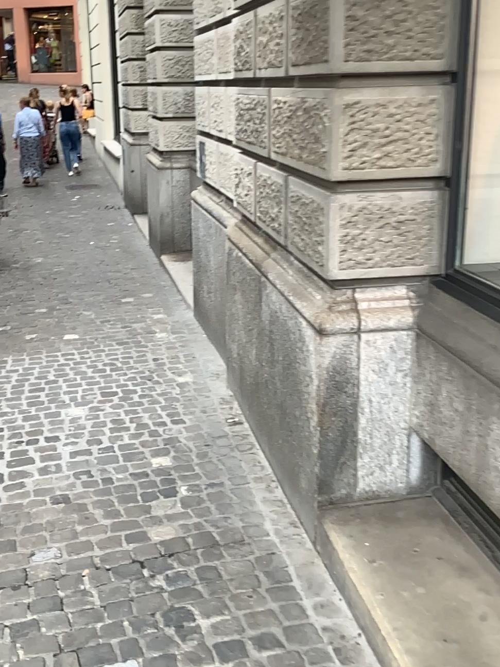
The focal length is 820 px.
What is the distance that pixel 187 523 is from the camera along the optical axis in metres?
3.04

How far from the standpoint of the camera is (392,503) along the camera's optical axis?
9.16ft

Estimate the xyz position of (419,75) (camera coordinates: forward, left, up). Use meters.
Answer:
(2.44, -0.51, 0.77)

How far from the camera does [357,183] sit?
2579 mm

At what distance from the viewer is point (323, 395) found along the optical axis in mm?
2804

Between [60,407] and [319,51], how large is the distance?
229 centimetres

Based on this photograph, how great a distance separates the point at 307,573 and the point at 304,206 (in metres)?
1.23

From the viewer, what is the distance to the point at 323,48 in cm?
263

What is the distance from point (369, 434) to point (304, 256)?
670 mm

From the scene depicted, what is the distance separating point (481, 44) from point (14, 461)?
250 centimetres

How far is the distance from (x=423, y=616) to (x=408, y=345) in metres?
0.83

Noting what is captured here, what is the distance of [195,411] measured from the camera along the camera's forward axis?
4072 mm

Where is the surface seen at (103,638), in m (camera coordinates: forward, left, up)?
(2.36, 0.42, -0.87)

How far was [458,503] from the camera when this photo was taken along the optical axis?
8.68 ft

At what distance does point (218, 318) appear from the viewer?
4514 millimetres

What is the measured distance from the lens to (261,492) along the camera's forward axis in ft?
10.7

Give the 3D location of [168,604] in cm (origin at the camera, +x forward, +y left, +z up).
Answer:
(253, 25, -82)
